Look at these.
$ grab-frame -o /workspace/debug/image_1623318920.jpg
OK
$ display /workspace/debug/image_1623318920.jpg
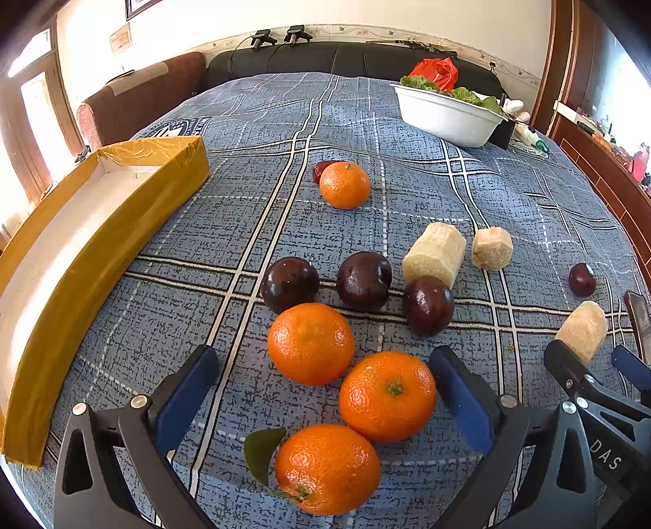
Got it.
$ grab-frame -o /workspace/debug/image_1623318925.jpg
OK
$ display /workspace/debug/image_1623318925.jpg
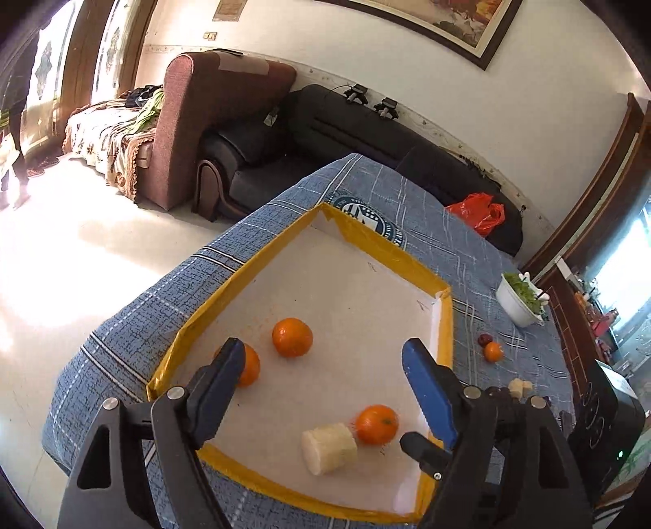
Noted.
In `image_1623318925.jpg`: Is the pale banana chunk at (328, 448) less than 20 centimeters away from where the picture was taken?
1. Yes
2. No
1
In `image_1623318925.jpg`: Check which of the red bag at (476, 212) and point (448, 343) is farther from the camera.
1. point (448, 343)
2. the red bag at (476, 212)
2
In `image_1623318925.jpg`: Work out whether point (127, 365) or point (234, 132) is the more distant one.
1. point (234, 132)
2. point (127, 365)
1
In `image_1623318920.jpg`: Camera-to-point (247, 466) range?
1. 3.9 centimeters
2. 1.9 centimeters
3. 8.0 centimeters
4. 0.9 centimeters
3
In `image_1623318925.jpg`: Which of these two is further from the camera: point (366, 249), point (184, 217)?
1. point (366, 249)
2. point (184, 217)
2
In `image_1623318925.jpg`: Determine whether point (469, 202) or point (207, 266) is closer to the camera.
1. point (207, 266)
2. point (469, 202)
1
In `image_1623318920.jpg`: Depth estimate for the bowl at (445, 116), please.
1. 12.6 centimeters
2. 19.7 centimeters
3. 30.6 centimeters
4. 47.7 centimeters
2
